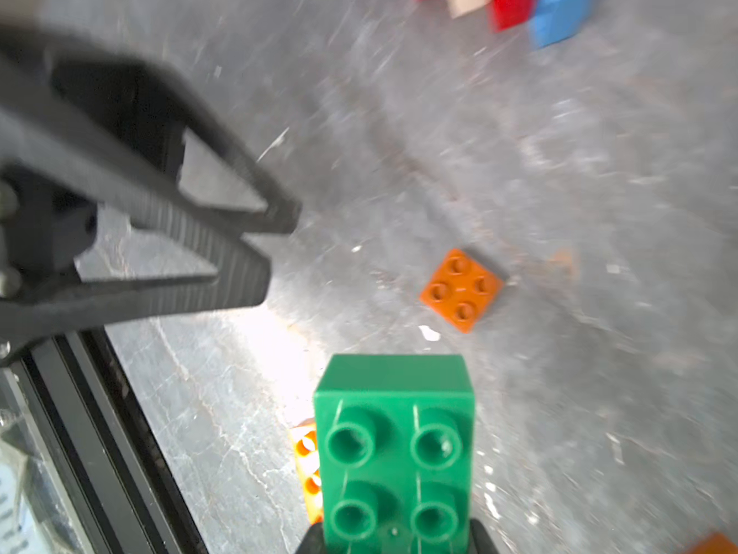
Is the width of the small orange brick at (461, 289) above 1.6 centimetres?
Yes.

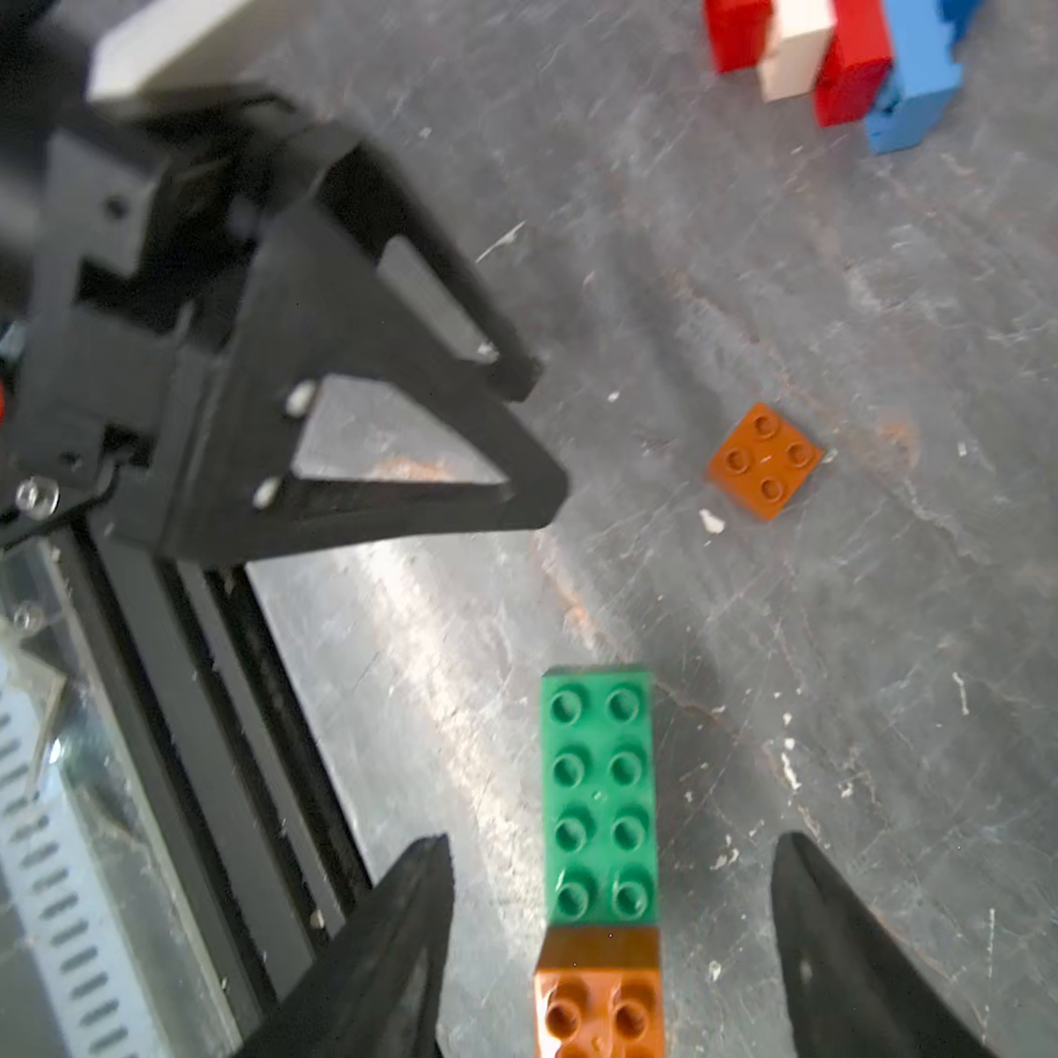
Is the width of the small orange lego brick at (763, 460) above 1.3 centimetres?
Yes.

